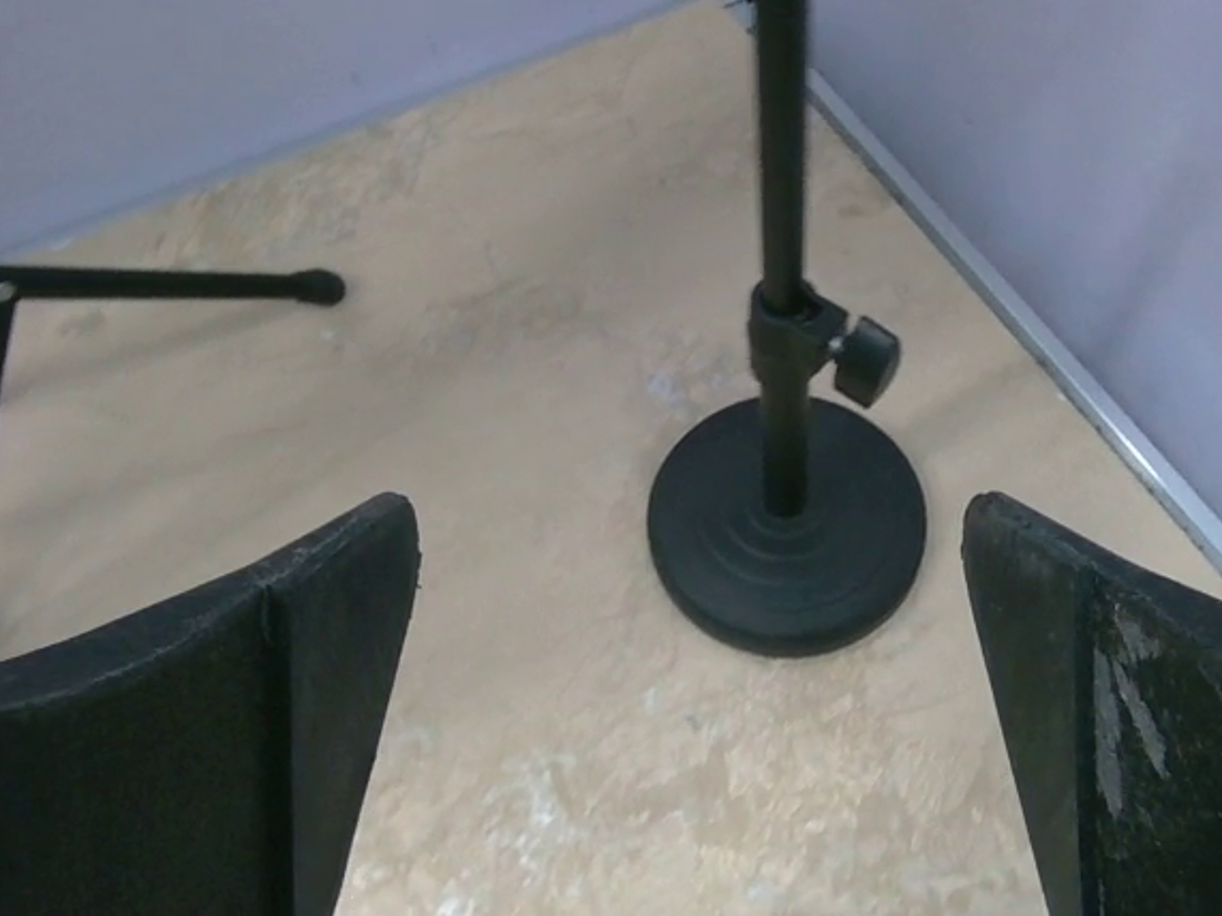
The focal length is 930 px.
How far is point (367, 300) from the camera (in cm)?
46.9
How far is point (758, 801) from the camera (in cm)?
32.8
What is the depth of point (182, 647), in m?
0.085
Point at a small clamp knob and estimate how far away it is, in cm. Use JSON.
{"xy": [867, 349], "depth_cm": 24.7}
